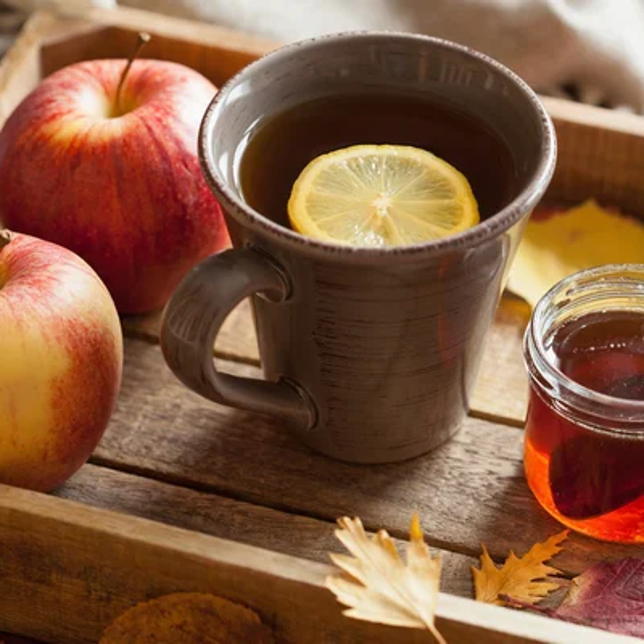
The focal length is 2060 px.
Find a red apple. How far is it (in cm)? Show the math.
Position in the image: (115, 173)
Edge pixels: (60, 70), (173, 288)
Apparent span = sqrt((173 - 60)**2 + (288 - 70)**2) = 246 px
True span ~ 7.3 cm
Distance from the camera = focal length * true span / apparent span = 2060 * 7.3 / 246 = 61.1 cm
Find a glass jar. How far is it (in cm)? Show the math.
Position in the image: (617, 432)
Edge pixels: (623, 541), (633, 264)
Apparent span = sqrt((633 - 623)**2 + (541 - 264)**2) = 277 px
True span ~ 7.6 cm
Distance from the camera = focal length * true span / apparent span = 2060 * 7.6 / 277 = 56.5 cm
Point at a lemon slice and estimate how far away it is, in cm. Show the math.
Position in the image: (380, 197)
Edge pixels: (292, 197), (475, 200)
Apparent span = sqrt((475 - 292)**2 + (200 - 197)**2) = 183 px
True span ~ 5.0 cm
Distance from the camera = focal length * true span / apparent span = 2060 * 5.0 / 183 = 56.3 cm
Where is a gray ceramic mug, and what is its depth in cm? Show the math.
Position in the image: (348, 300)
Edge pixels: (309, 445), (419, 36)
Apparent span = sqrt((419 - 309)**2 + (445 - 36)**2) = 424 px
True span ~ 11.5 cm
Distance from the camera = focal length * true span / apparent span = 2060 * 11.5 / 424 = 55.9 cm
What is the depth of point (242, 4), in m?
0.727
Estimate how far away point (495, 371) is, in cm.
62.3
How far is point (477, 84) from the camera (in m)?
0.586
